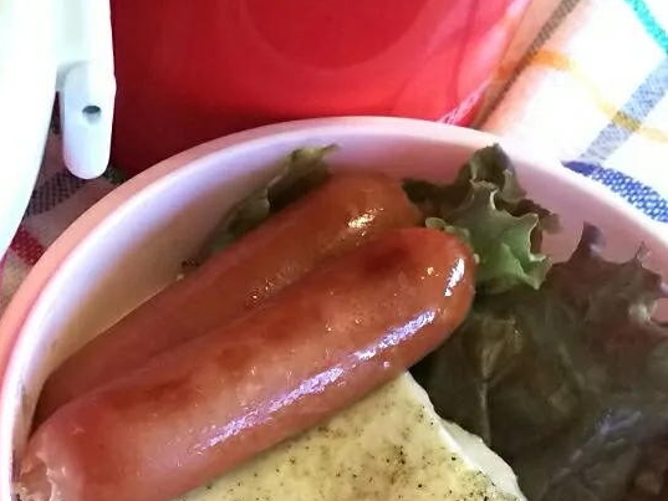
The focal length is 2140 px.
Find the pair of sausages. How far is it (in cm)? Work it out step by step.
Pixel: (246, 351)
Opposite edges: (16, 491), (447, 233)
Size in pixels = √((447 − 16)² + (491 − 233)²) = 502 px
Physical size ≈ 7.6 cm
Distance = focal length × physical size ÷ size in pixels = 2140 × 7.6 ÷ 502 = 32.4 cm
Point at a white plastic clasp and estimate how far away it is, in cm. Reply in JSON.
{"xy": [83, 45], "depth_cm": 28.6}
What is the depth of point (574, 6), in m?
0.411
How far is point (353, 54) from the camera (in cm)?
34.9
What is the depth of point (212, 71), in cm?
35.7
